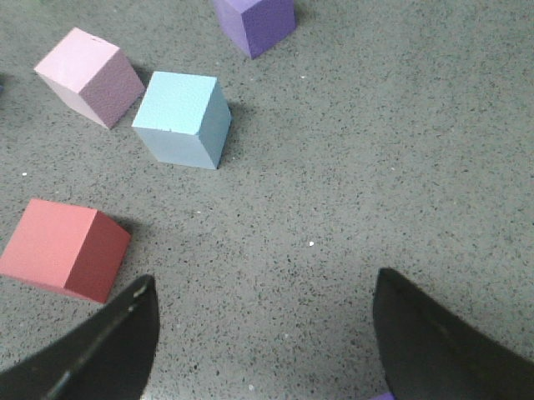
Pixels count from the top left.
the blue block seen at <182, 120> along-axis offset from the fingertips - 9.4 in.
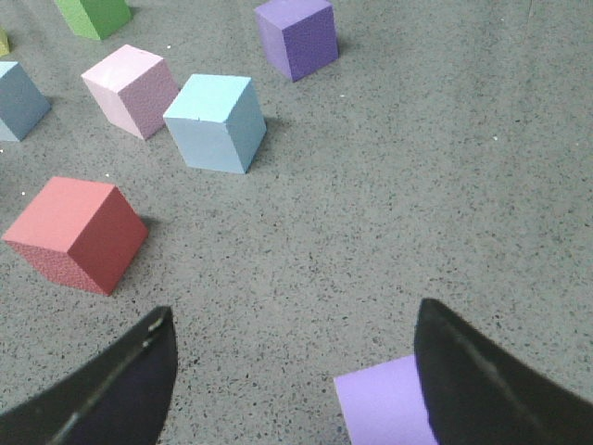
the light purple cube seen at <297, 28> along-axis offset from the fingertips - 15.1 in.
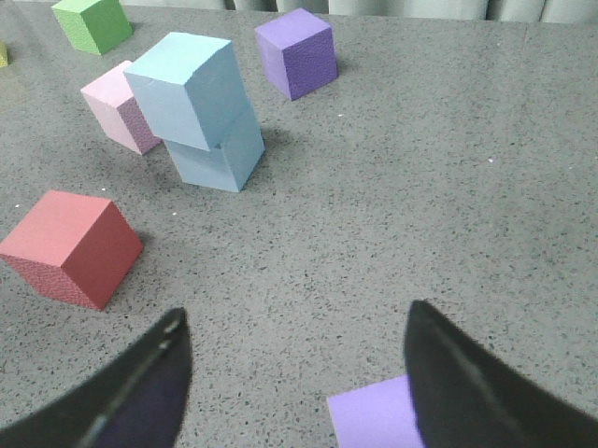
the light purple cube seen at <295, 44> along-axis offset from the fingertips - 15.1 in.
